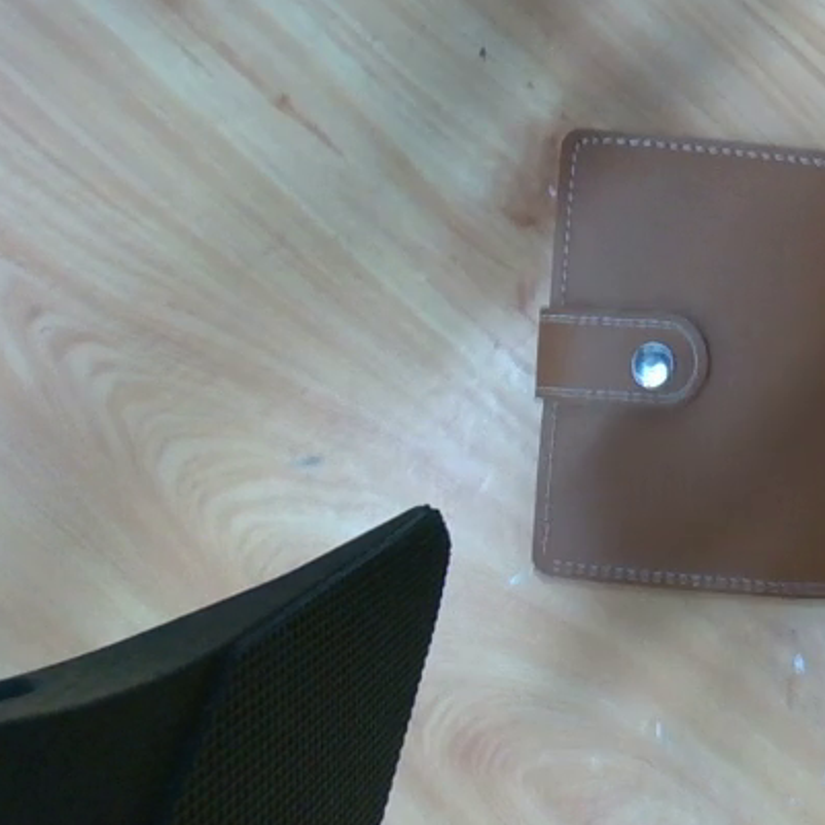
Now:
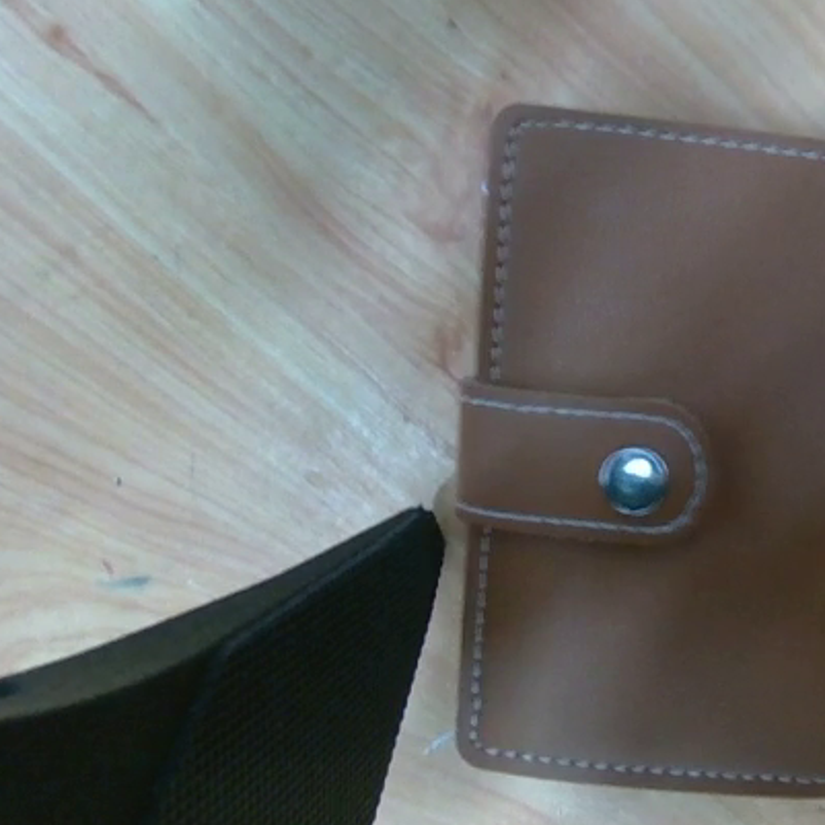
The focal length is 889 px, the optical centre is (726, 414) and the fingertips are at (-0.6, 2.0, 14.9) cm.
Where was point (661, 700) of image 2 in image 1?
[674, 523]
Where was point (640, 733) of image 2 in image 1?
[663, 549]
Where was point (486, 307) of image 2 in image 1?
[557, 258]
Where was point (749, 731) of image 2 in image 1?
[739, 549]
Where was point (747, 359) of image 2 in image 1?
[726, 286]
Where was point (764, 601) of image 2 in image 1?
[742, 448]
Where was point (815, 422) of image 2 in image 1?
[770, 327]
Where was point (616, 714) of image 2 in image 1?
[645, 533]
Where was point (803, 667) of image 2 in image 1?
[770, 495]
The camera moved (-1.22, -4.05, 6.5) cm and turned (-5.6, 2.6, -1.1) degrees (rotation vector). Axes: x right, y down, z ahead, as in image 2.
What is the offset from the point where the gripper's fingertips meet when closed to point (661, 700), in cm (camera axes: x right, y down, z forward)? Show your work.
Same point in image 1: (674, 523)
Lens distortion: small
Without the rotation = (674, 523) rotated by (5.6, -2.6, 1.1) degrees = (633, 434)
Parallax in y = 434 - 700 = -266 px
Pixels from centre = 434 - 414 = 20 px
Depth = (focal length * move down - pixels from centre * move ahead) / parallax = (889 * (-4.05) - 20 * 6.5) / (-266) = (-3600.45 - 130) / (-266) = -3730.45 / (-266) = 14.0 cm
Right of the camera = (x - centre x) * depth / focal length = (661 - 726) * 14.0 / 889 = -1.0 cm
Down from the camera = (y - centre y) * depth / focal length = (700 - 414) * 14.0 / 889 = 4.5 cm
From the fingertips = (right, down, depth) - fingertips = (-1.0, 4.5, 14.0) - (-0.6, 2.0, 14.9) = (-0.4, 2.5, -0.9) cm
Would closing now pinch that exact spot? maybe
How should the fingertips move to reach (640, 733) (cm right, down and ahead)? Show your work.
Same point in image 1: (663, 549)
Lens distortion: small
Without the rotation = (663, 549) rotated by (5.6, -2.6, 1.1) degrees = (621, 460)
Parallax in y = 460 - 733 = -273 px
Pixels from centre = 460 - 414 = 46 px
Depth = (focal length * move down - pixels from centre * move ahead) / parallax = (889 * (-4.05) - 46 * 6.5) / (-273) = (-3600.45 - 299) / (-273) = -3899.45 / (-273) = 14.3 cm
Right of the camera = (x - centre x) * depth / focal length = (640 - 726) * 14.3 / 889 = -1.4 cm
Down from the camera = (y - centre y) * depth / focal length = (733 - 414) * 14.3 / 889 = 5.1 cm
From the fingertips = (right, down, depth) - fingertips = (-1.4, 5.1, 14.3) - (-0.6, 2.0, 14.9) = (-0.8, 3.1, -0.6) cm
Would closing now pinch that exact spot? maybe
